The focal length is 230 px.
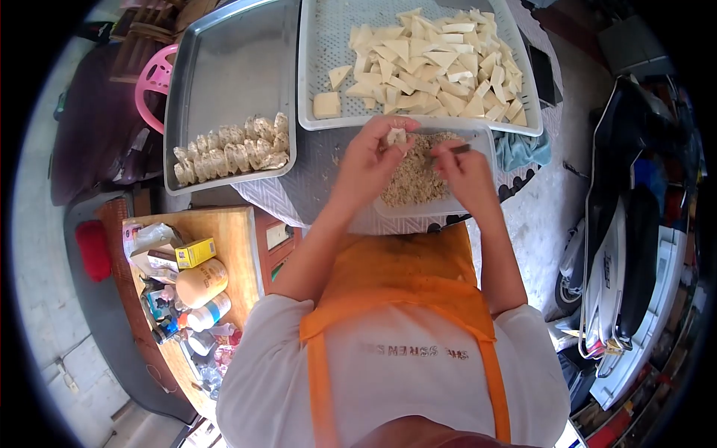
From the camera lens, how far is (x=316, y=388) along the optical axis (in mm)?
161

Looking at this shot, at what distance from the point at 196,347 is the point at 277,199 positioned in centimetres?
62.4

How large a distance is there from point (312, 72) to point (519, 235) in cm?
126.7

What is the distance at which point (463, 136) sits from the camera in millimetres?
346

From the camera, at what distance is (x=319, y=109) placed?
35.0 cm

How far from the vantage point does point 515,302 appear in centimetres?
30.3

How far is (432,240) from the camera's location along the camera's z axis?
450mm

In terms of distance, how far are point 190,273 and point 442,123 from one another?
654 millimetres

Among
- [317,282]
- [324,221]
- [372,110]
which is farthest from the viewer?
[372,110]

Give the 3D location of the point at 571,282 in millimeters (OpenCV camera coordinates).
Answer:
(1105, 250, 817)

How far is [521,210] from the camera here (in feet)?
3.475

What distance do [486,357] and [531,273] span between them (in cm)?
130.8

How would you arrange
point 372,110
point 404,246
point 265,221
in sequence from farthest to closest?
point 265,221 → point 404,246 → point 372,110

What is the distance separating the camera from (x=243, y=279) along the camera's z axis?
60.2cm

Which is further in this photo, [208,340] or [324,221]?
[208,340]

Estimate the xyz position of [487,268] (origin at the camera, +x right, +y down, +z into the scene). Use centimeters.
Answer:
(19.1, 5.0, 31.3)

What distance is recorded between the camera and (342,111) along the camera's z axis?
0.365 meters

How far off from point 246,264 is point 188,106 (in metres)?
0.459

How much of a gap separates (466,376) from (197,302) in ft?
2.066

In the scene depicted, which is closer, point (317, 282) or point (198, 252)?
point (317, 282)

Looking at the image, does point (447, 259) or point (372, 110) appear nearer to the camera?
point (372, 110)

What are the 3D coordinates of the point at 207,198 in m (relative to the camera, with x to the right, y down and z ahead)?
(-0.867, -0.209, 1.059)

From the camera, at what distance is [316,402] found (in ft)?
0.491
